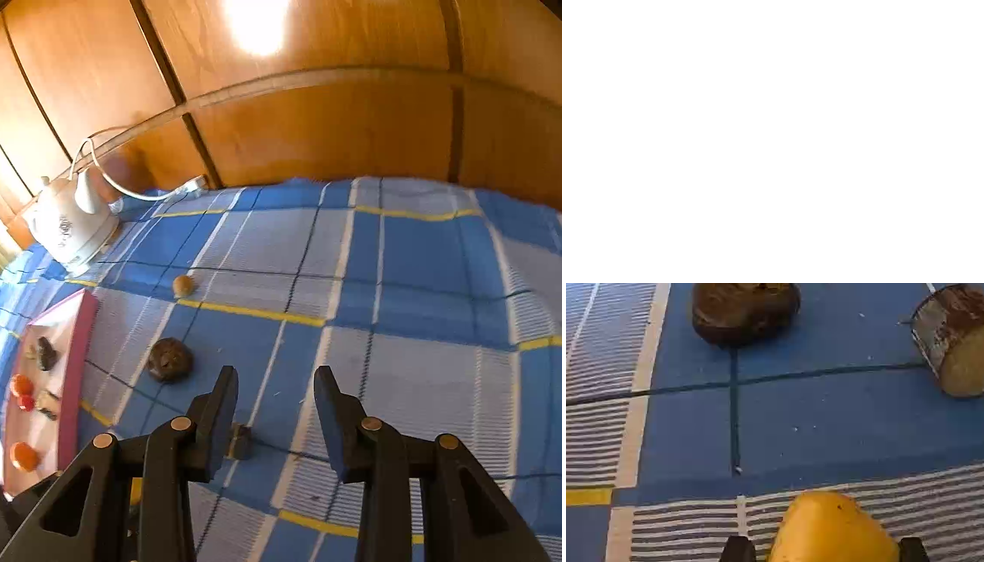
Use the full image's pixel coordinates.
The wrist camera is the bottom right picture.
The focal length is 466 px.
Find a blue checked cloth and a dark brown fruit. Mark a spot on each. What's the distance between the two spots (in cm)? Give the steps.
Blue checked cloth: pixel (826, 327), depth ~ 19.4 cm
Dark brown fruit: pixel (744, 304), depth ~ 17.5 cm
Difference in the image plane ~ 3.2 cm
Depth difference = 19.4 - 17.5 = 1.9 cm
Straight-line distance = sqrt(difference in the image plane**2 + depth difference**2) = sqrt(3.2**2 + 1.9**2) = 3.7 cm
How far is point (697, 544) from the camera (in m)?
0.128
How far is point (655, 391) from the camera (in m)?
0.170
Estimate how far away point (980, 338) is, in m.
0.145
